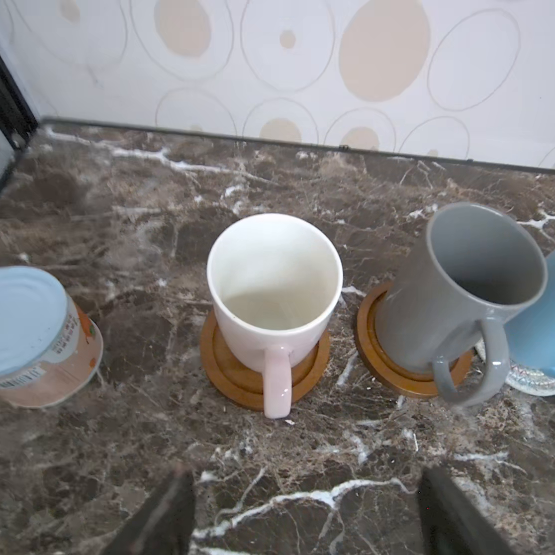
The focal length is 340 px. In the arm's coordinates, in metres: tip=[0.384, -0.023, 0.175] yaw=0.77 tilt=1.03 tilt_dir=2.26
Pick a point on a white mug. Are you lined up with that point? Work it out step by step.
White mug: at (276, 274)
Spot straight below the gripper: (271, 512)
Offset right in the image ≈ -0.007 m
Offset up in the image ≈ 0.141 m
Image right, in the arm's axes = (cos(yaw), sin(yaw)) = (cos(0.77), sin(0.77)) = (0.718, 0.696)
Image up, in the arm's axes = (-sin(yaw), cos(yaw)) = (-0.696, 0.718)
Move = offset right × image right + offset up × image up = -0.007 × (0.718, 0.696) + 0.141 × (-0.696, 0.718) = (-0.103, 0.096) m
New position = tip + move = (0.384, -0.023) + (-0.103, 0.096) = (0.281, 0.073) m
Length of the move = √((-0.103)² + 0.096²) = 0.141 m
Lined up (within 0.02 m)? 0.141 ≥ 0.02, so no
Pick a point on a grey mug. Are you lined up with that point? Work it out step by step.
Grey mug: at (471, 276)
Spot straight below the gripper: (271, 512)
Offset right in the image ≈ 0.150 m
Offset up in the image ≈ 0.149 m
Image right, in the arm's axes = (cos(yaw), sin(yaw)) = (cos(0.77), sin(0.77)) = (0.718, 0.696)
Image up, in the arm's axes = (-sin(yaw), cos(yaw)) = (-0.696, 0.718)
Move = offset right × image right + offset up × image up = 0.150 × (0.718, 0.696) + 0.149 × (-0.696, 0.718) = (0.004, 0.211) m
New position = tip + move = (0.384, -0.023) + (0.004, 0.211) = (0.388, 0.188) m
Length of the move = √(0.004² + 0.211²) = 0.211 m
Lined up (within 0.02 m)? 0.211 ≥ 0.02, so no
